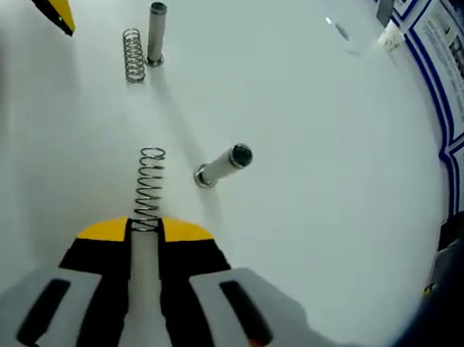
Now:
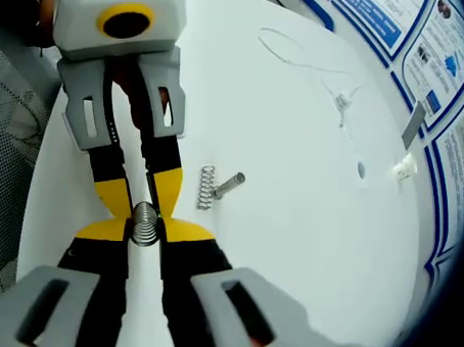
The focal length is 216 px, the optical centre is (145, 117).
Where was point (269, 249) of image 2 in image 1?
[261, 120]
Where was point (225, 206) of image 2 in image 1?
[169, 73]
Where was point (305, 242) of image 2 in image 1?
[309, 106]
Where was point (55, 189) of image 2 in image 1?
out of view
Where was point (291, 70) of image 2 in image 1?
out of view
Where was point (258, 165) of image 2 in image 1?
[202, 24]
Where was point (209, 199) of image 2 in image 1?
[140, 67]
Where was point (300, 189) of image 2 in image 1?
[274, 44]
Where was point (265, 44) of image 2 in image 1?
out of view
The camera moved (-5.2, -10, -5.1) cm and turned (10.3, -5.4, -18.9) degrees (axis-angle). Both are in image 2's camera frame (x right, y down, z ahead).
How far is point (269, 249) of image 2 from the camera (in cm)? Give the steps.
Same point in image 1: (261, 120)
Lens distortion: too large to triangulate
Estimated depth ≈ 19.8 cm
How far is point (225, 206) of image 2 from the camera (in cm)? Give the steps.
Same point in image 1: (169, 73)
Lens distortion: too large to triangulate
Estimated depth ≈ 22.8 cm
